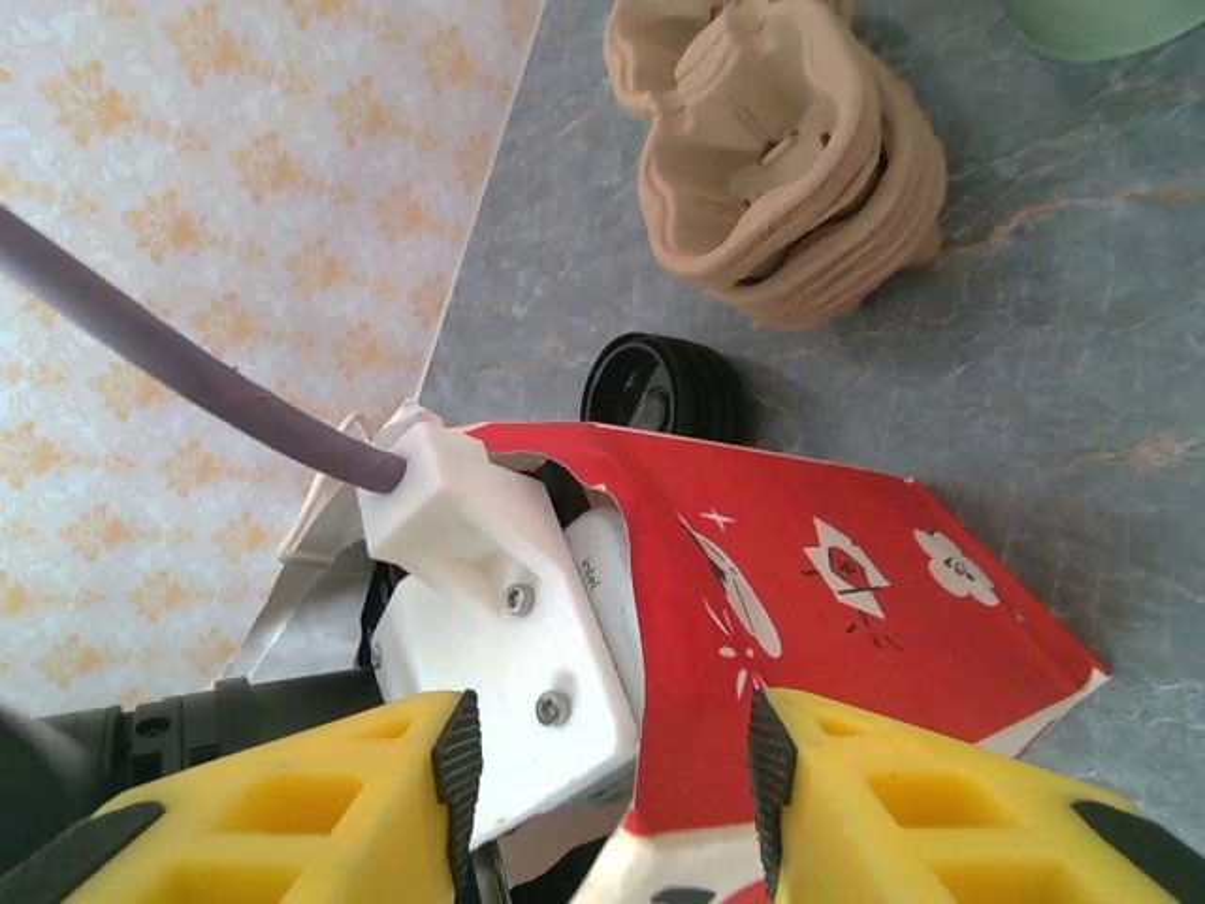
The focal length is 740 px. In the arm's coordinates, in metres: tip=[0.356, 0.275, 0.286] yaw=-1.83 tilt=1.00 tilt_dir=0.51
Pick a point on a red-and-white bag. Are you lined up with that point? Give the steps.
Red-and-white bag: pixel (848, 565)
Where the gripper would land if lowered vertically: (1143, 636)
Gap right in the picture ≈ -0.041 m
Gap up in the picture ≈ 0.023 m
Picture right, in the arm's axes = (cos(yaw), sin(yaw)) = (cos(-1.83), sin(-1.83)) = (-0.256, -0.967)
Picture up, in the arm's axes = (-sin(yaw), cos(yaw)) = (0.967, -0.256)
Move = gap right * picture right + gap up * picture up = -0.041 * (-0.256, -0.967) + 0.023 * (0.967, -0.256) = (0.033, 0.034) m
Target = tip + move = (0.356, 0.275) + (0.033, 0.034) = (0.389, 0.309) m
Length of the move = sqrt(0.033^2 + 0.034^2) = 0.047 m
Lined up (within 0.02 m)? 0.047 >= 0.02, so no
